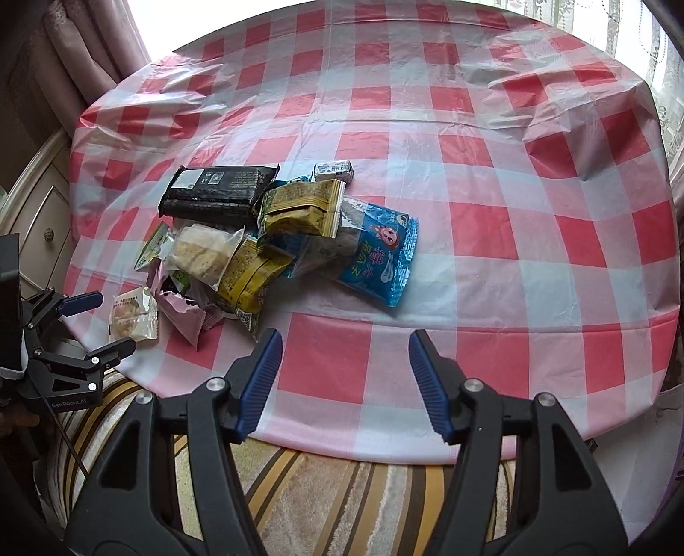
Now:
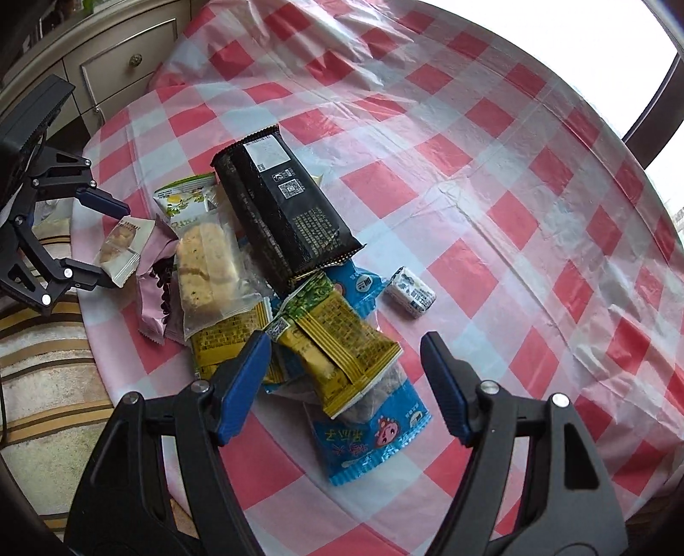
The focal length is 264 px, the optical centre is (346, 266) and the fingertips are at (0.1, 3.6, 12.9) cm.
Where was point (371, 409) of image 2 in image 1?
[357, 222]
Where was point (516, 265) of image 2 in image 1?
[394, 116]
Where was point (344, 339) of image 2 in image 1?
[299, 194]
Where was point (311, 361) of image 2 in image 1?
[290, 216]
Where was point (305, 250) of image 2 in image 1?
[247, 191]
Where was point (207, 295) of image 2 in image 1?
[212, 254]
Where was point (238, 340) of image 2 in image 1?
[248, 264]
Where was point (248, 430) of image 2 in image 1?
[304, 327]
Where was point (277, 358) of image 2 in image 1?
[278, 251]
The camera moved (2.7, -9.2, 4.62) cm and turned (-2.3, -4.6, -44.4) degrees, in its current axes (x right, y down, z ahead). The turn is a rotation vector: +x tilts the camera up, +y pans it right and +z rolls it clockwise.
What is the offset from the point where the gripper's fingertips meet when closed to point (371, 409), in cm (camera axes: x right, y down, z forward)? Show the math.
Same point in image 1: (357, 222)
Lens distortion: too large to triangulate
Depth ~ 12.3 cm
Right of the camera ~ 1.3 cm
Down from the camera ~ 7.5 cm
Offset = (right, down, depth) - fingertips = (1.3, 7.5, 12.3) - (0.1, 3.6, 12.9) = (1.2, 3.9, -0.6) cm
Would the fingertips close on that exact spot? no
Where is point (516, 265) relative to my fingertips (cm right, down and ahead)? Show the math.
Same point in image 1: (394, 116)
Lens distortion: too large to triangulate
Depth ~ 22.4 cm
Right of the camera ~ 17.0 cm
Down from the camera ~ -0.1 cm
Offset = (right, down, depth) - fingertips = (17.0, -0.1, 22.4) - (0.1, 3.6, 12.9) = (16.9, -3.7, 9.5) cm
Would the fingertips close on that exact spot? no
